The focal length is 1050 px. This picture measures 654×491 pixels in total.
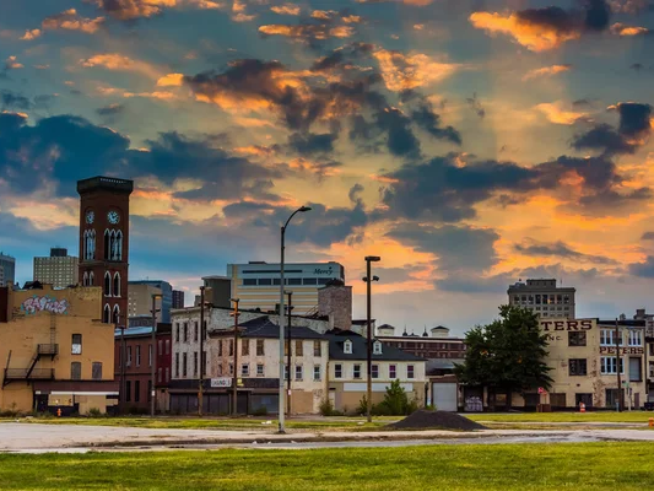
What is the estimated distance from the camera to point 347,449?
3462 cm

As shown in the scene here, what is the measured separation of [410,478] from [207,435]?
80.6ft

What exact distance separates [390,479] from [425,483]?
121cm

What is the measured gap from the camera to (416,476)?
2431 centimetres

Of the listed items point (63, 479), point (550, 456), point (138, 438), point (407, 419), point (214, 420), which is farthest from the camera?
point (214, 420)

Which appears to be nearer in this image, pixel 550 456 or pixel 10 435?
pixel 550 456

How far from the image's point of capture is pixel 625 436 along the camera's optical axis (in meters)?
46.2

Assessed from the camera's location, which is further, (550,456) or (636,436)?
(636,436)

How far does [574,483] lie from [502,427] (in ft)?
115

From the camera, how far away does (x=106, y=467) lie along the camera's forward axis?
26.9 metres

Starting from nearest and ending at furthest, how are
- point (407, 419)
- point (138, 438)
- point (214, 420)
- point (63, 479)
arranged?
point (63, 479) → point (138, 438) → point (407, 419) → point (214, 420)

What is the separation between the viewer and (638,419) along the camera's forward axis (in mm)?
79556

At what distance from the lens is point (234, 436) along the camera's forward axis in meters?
46.0

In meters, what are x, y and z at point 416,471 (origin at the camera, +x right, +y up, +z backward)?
(2.18, -5.52, -25.67)

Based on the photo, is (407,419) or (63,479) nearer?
(63,479)

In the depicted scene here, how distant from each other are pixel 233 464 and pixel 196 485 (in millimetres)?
5836

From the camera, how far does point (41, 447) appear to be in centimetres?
3675

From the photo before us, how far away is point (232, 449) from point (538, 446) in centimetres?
1066

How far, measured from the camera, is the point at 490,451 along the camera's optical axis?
3389 centimetres

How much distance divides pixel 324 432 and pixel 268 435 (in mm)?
3707

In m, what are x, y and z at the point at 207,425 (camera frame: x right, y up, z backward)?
(-7.19, -10.86, -63.58)

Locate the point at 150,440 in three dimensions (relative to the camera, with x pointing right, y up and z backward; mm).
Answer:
(-6876, -7571, -40988)

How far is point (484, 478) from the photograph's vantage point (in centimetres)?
2418
